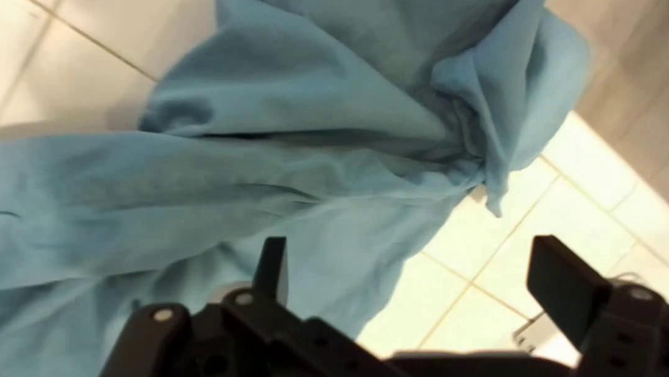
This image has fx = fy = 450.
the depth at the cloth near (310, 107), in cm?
24.7
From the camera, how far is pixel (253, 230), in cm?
27.0
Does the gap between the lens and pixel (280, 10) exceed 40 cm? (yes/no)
no
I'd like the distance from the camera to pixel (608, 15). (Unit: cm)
133.8
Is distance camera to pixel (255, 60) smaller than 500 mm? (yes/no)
yes
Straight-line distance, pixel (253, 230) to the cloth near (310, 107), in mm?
81
